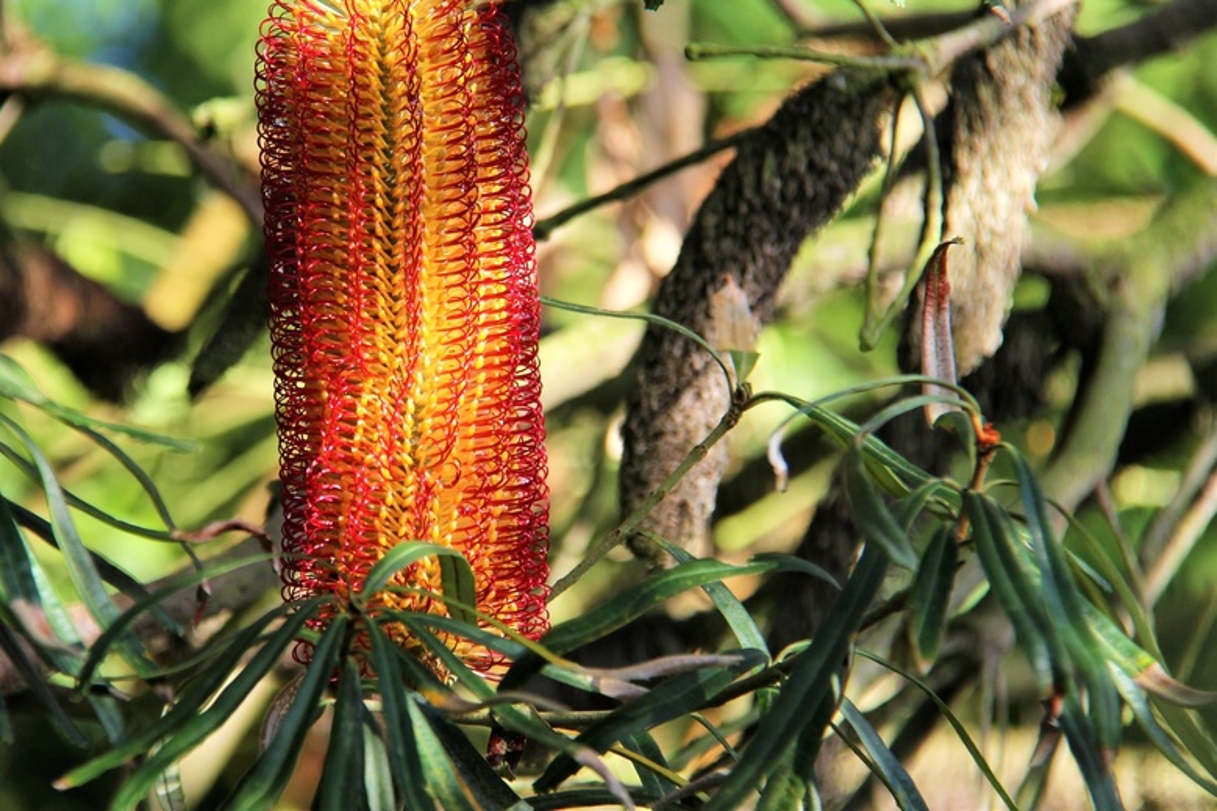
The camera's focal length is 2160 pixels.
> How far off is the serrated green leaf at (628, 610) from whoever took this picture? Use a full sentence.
Along the camera's viewing axis, the serrated green leaf at (628, 610) is 0.52 m out.
